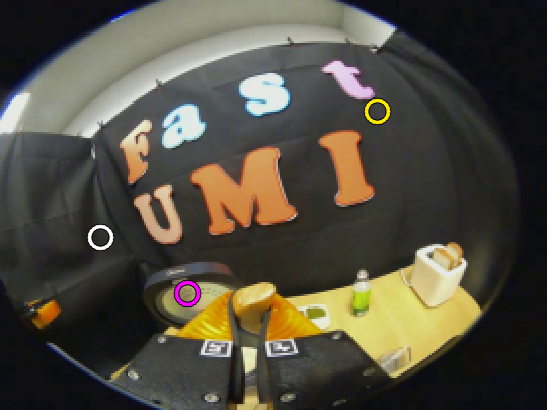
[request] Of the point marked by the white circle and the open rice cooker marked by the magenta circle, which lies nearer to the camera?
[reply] The open rice cooker marked by the magenta circle.
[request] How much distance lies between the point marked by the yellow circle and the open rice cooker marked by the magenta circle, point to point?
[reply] 93.5 centimeters.
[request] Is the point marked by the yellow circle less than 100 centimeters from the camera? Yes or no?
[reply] Yes.
